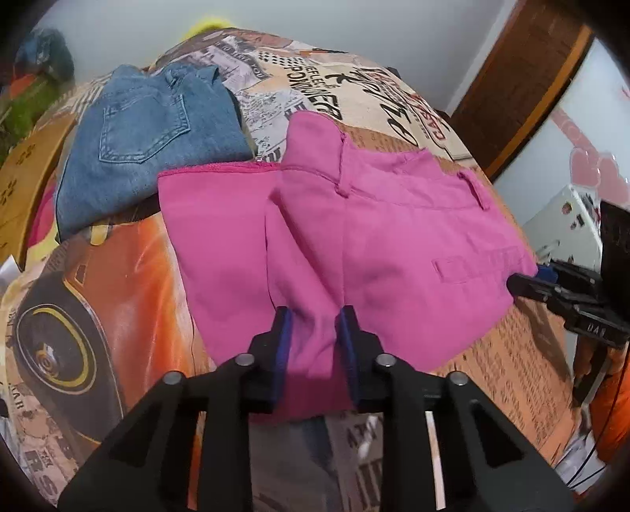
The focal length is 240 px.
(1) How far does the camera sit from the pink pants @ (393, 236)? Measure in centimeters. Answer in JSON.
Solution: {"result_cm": 13.0}
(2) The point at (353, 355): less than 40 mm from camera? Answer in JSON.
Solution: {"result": false}
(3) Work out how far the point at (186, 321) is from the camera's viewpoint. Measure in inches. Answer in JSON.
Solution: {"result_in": 5.5}
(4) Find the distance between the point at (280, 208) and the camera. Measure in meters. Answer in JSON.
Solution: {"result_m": 0.135}
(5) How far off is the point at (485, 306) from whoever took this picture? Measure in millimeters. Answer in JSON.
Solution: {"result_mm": 134}
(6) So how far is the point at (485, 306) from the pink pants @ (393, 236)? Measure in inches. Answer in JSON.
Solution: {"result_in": 3.4}
